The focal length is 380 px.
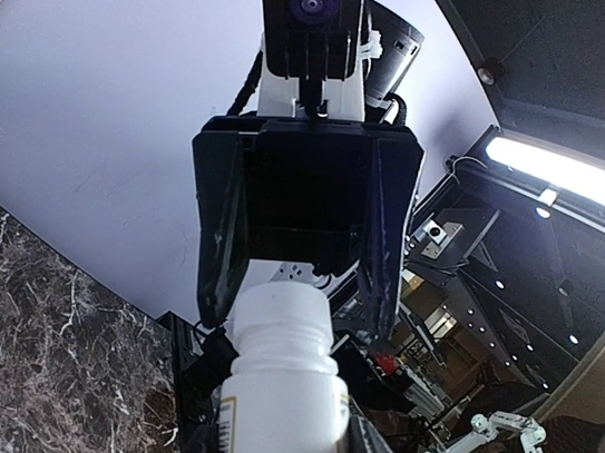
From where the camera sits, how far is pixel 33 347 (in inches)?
15.71

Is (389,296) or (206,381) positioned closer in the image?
(389,296)

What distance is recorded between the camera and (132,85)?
62.7 centimetres

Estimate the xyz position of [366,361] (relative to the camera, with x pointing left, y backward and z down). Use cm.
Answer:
(-66.0, -370.3, 136.5)

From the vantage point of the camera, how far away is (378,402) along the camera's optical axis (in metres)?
3.571

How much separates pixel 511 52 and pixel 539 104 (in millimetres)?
530

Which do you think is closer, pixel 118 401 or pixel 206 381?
pixel 118 401

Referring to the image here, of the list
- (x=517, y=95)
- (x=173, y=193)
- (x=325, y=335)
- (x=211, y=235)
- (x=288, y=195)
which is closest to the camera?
(x=325, y=335)

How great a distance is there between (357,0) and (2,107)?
0.736 meters

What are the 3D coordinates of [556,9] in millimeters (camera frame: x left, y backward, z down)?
(-1897, -2083, -1598)

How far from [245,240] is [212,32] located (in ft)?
2.000

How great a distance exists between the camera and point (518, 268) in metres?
4.692

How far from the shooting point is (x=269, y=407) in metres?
0.079

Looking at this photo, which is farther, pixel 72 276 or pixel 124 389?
pixel 72 276

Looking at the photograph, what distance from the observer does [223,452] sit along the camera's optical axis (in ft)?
0.253

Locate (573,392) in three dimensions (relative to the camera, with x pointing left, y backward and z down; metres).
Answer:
(-1.858, -1.976, 1.093)

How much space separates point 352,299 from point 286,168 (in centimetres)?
81.1

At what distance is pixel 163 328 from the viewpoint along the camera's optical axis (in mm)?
737

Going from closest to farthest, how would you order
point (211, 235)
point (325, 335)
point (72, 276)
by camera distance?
point (325, 335), point (211, 235), point (72, 276)

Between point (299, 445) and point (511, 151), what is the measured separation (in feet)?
2.638

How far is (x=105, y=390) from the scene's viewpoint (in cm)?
45.8

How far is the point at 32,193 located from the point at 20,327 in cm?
33.8

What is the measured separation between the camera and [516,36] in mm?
2568
